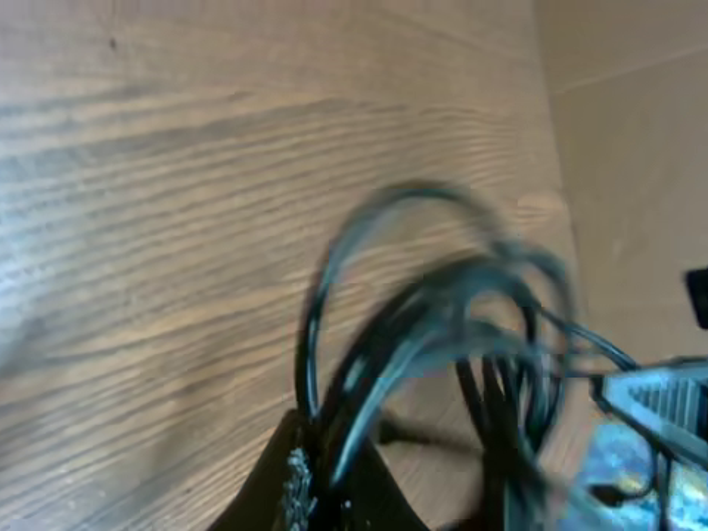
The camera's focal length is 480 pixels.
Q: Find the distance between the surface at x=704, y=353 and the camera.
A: 784 mm
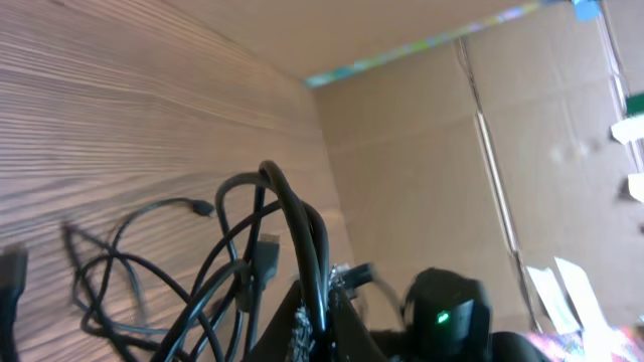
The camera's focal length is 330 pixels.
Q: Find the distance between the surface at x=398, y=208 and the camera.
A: 952 mm
